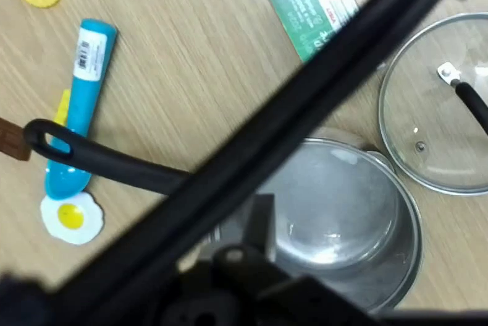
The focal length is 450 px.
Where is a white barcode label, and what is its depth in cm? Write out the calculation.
Pixel: (92, 40)
Edge pixels: (86, 80), (94, 32)
Apparent span = √((94 − 86)² + (80 − 32)²) = 49 px
Physical span ≈ 4.5 cm
Depth = focal length × physical span ÷ apparent span = 450 × 4.5 ÷ 49 = 41.3 cm
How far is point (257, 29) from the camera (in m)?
0.422
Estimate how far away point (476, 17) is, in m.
0.397
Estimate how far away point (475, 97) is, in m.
0.398
